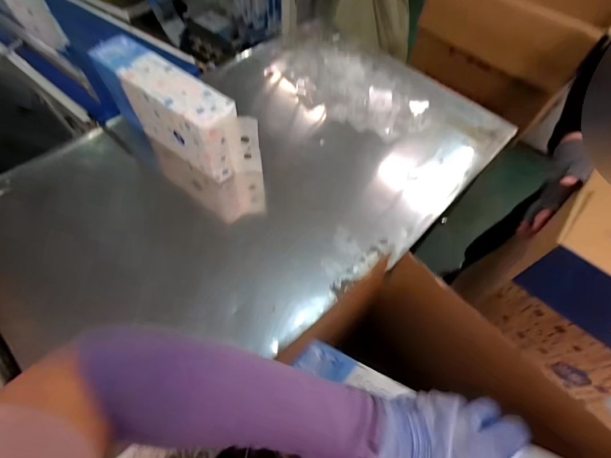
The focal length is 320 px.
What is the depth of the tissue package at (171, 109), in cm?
67.1
